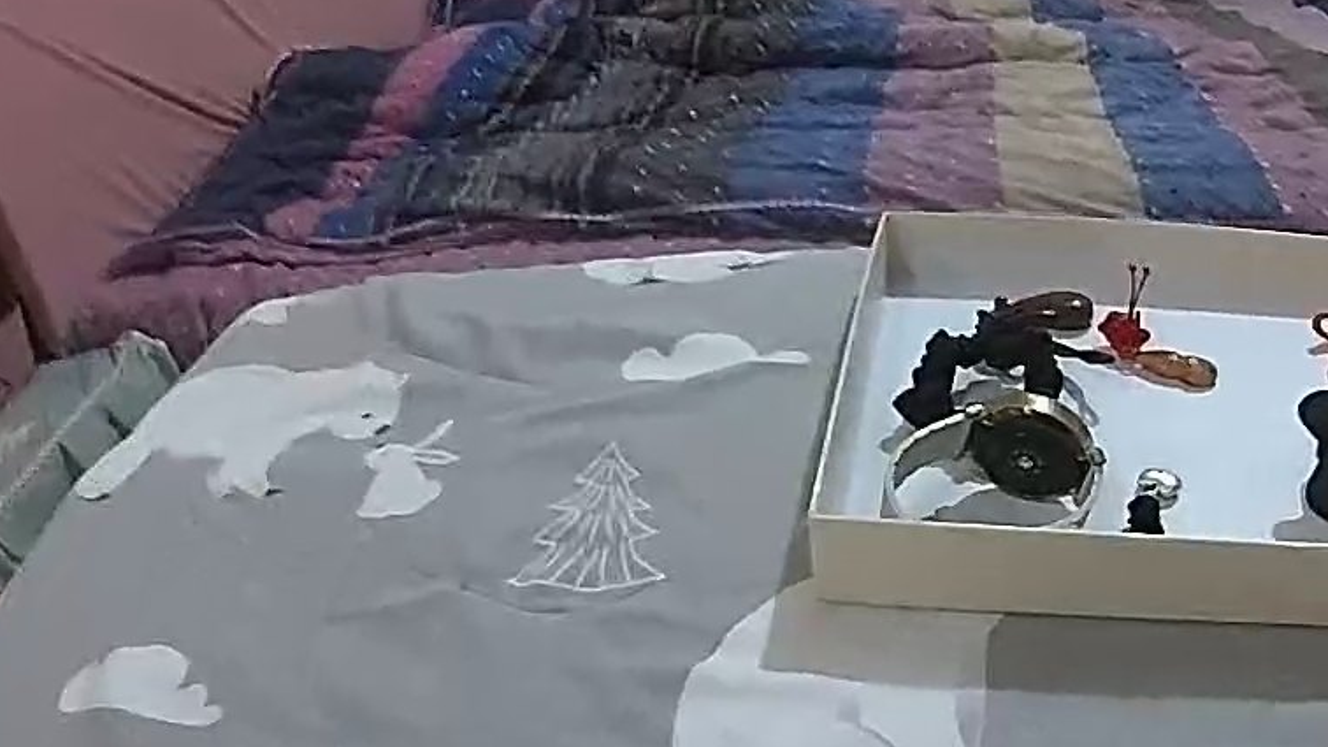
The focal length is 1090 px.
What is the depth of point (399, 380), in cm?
47.0
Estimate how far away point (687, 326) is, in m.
0.489
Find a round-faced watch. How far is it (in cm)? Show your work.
Pixel: (1035, 450)
Edges: (894, 452), (1103, 460)
Apparent size = √((1103 - 894)² + (460 - 452)²) = 209 px
Real size ≈ 7.3 cm
Depth = focal length · real size / apparent size = 1090 · 7.3 / 209 = 38.1 cm
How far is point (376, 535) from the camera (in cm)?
38.1
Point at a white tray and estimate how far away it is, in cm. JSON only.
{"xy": [1241, 552], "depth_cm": 30.3}
